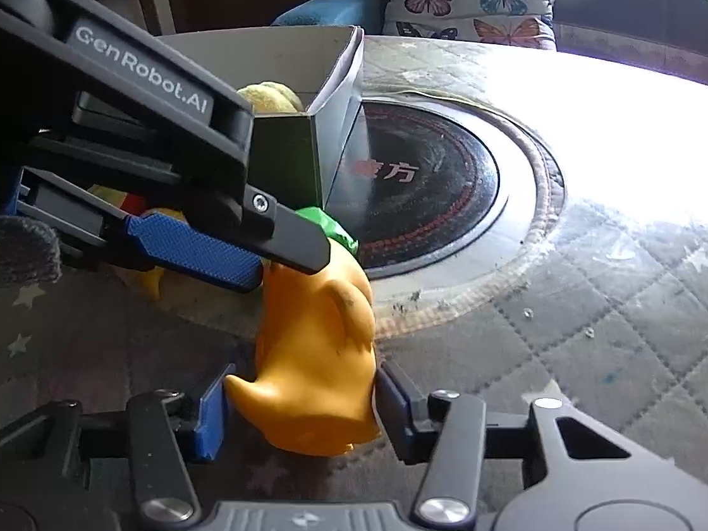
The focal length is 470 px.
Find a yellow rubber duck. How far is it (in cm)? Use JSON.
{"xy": [306, 399], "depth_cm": 12.6}
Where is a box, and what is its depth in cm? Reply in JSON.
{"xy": [296, 153], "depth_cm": 25.7}
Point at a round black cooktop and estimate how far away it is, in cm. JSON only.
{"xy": [416, 185], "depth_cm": 30.1}
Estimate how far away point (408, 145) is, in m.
0.342
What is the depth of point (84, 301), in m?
0.247
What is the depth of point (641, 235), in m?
0.232
